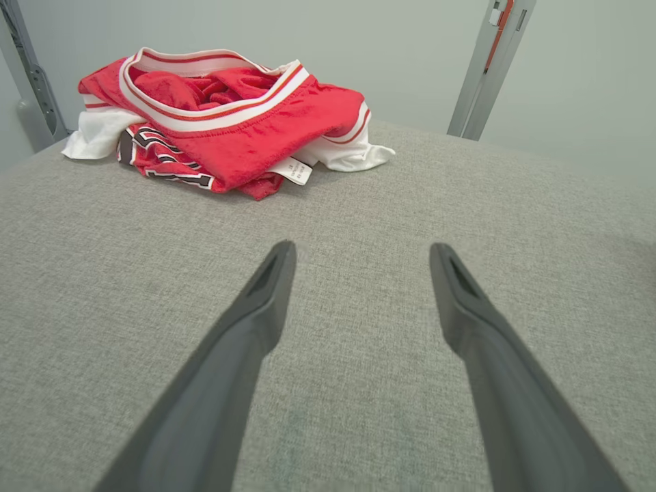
Query: What distance is pixel (383, 452) from the camera at?
Result: Approximately 5.8 inches
Query: Depth check: is pixel (14, 296) in front of pixel (402, 469) from the camera's point of view?
Result: No
Query: How far off is pixel (272, 323) from whoever took this picture?
Result: Approximately 3.3 inches
Query: Give me the depth of pixel (577, 357).
Result: Approximately 7.1 inches
Query: Checking: how far is pixel (576, 309) from my camera right now?
Result: Approximately 8.0 inches
Query: What's the distance from my viewpoint to pixel (98, 96)?
Result: Approximately 11.4 inches
